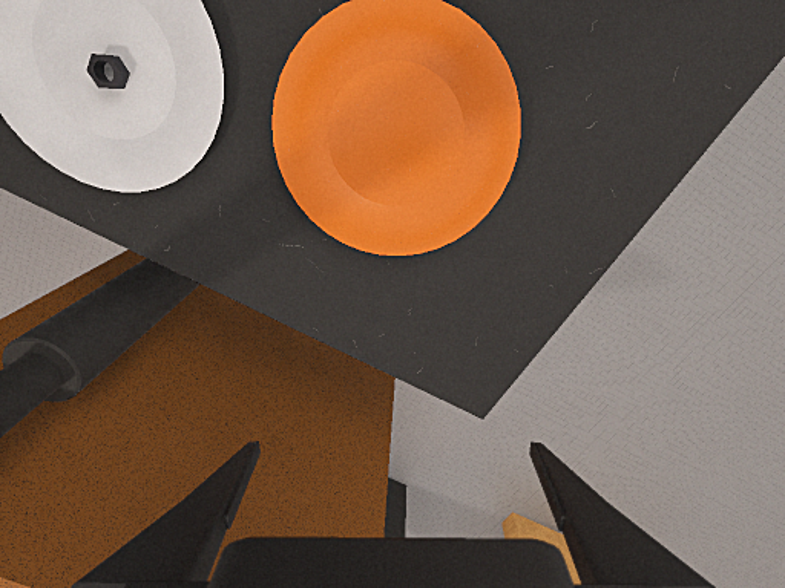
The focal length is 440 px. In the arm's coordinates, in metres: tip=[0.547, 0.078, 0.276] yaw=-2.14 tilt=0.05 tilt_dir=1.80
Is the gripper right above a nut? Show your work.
Nut: at (100, 75)
Where the gripper would land: (409, 207)
Error right in the picture ≈ -0.266 m
Error up in the picture ≈ 0.113 m
Picture right, in the arm's axes = (cos(yaw), sin(yaw)) = (cos(-2.14), sin(-2.14)) = (-0.539, -0.842)
Picture up, in the arm's axes = (-sin(yaw), cos(yaw)) = (0.842, -0.539)
Move = error right * picture right + error up * picture up = -0.266 * (-0.539, -0.842) + 0.113 * (0.842, -0.539) = (0.239, 0.163) m
Target = tip + move = (0.547, 0.078) + (0.239, 0.163) = (0.786, 0.241) m
Distance to move = sqrt(0.239^2 + 0.163^2) = 0.289 m
Lined up (within 0.02 m)? 0.289 >= 0.02, so no
